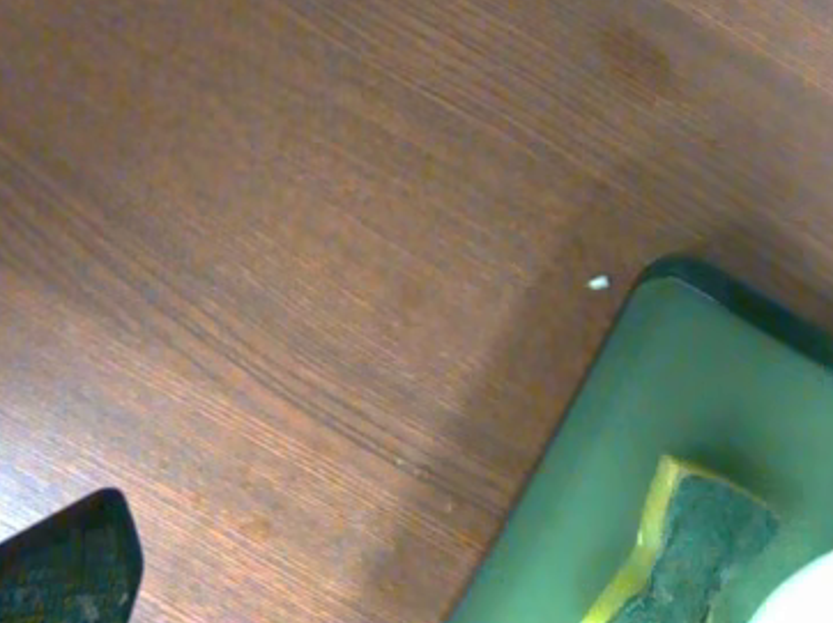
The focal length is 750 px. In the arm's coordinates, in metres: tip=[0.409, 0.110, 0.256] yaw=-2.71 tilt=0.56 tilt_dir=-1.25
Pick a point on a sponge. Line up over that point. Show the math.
Sponge: at (709, 525)
Going straight down, the gripper lands at: (468, 391)
Offset right in the picture: about 0.113 m
Offset up in the picture: about -0.061 m
Picture right, in the arm's axes = (cos(yaw), sin(yaw)) = (cos(-2.71), sin(-2.71)) = (-0.908, -0.418)
Picture up, in the arm's axes = (-sin(yaw), cos(yaw)) = (0.418, -0.908)
Move = offset right * picture right + offset up * picture up = 0.113 * (-0.908, -0.418) + (-0.061) * (0.418, -0.908) = (-0.128, 0.008) m
New position = tip + move = (0.409, 0.110) + (-0.128, 0.008) = (0.281, 0.118) m
Length of the move = sqrt((-0.128)^2 + 0.008^2) = 0.128 m
Lined up before moving (within 0.02 m)? 0.128 >= 0.02, so no
